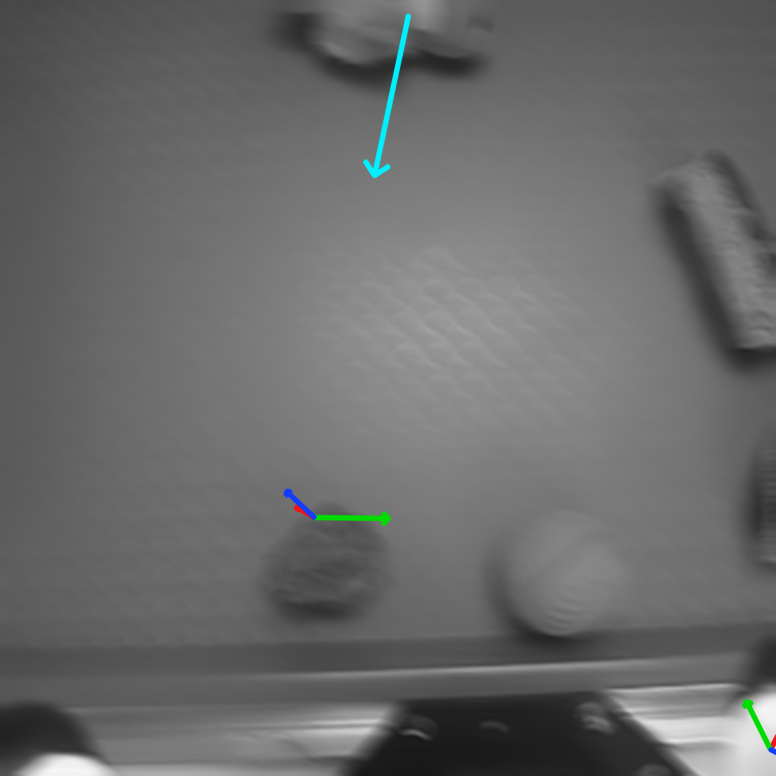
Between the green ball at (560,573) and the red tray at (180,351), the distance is 6 inches.
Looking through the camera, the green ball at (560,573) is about 10 inches away.
